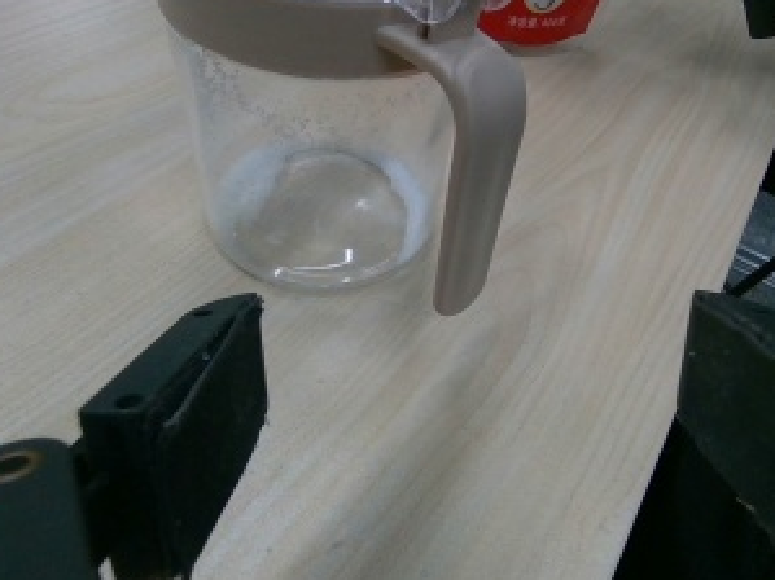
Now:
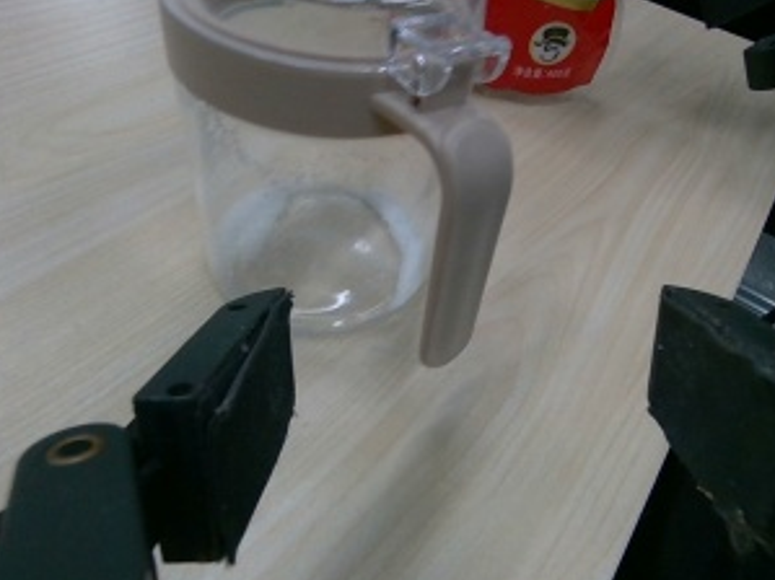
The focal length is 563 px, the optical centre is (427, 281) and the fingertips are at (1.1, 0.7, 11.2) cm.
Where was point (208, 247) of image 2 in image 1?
[209, 208]
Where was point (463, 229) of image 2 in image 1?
[478, 162]
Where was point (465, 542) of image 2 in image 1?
[489, 486]
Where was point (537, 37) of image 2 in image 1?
out of view
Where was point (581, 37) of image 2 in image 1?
out of view
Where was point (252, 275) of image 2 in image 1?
[255, 236]
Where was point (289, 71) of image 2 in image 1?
[289, 3]
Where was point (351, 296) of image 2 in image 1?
[357, 252]
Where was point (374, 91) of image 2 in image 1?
[380, 24]
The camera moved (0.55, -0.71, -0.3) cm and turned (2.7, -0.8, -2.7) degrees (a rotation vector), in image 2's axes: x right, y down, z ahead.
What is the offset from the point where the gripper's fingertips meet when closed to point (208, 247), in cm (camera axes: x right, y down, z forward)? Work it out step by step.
In image 1: (209, 208)
Lens distortion: small
Corrected for the turn = (209, 208) rotated by (-2.7, 0.8, 2.7) degrees = (222, 225)
Disparity in y = 225 − 247 = -22 px
Pixels from centre = 225 − 281 = -56 px
Depth = (focal length × move down − pixels from centre × move ahead) / disparity = (563 × (-0.71) − (-56) × (-0.3)) / (-22) = (-399.73 − 16.8) / (-22) = -416.53 / (-22) = 18.9 cm
Right of the camera = (x − centre x) × depth / focal length = (208 − 427) × 18.9 / 563 = -7.4 cm
Down from the camera = (y − centre y) × depth / focal length = (247 − 281) × 18.9 / 563 = -1.1 cm
Offset = (right, down, depth) − fingertips = (-7.4, -1.1, 18.9) − (1.1, 0.7, 11.2) = (-8.5, -1.8, 7.7) cm
Between the fingers? no
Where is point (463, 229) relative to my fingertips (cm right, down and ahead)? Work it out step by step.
In image 1: (478, 162)
Lens distortion: small
Corrected for the turn = (478, 162) rotated by (-2.7, 0.8, 2.7) degrees = (490, 192)
Disparity in y = 192 − 229 = -37 px
Pixels from centre = 192 − 281 = -89 px
Depth = (focal length × move down − pixels from centre × move ahead) / disparity = (563 × (-0.71) − (-89) × (-0.3)) / (-37) = (-399.73 − 26.7) / (-37) = -426.43 / (-37) = 11.5 cm
Right of the camera = (x − centre x) × depth / focal length = (463 − 427) × 11.5 / 563 = 0.7 cm
Down from the camera = (y − centre y) × depth / focal length = (229 − 281) × 11.5 / 563 = -1.1 cm
Offset = (right, down, depth) − fingertips = (0.7, -1.1, 11.5) − (1.1, 0.7, 11.2) = (-0.4, -1.8, 0.3) cm
Between the fingers? maybe
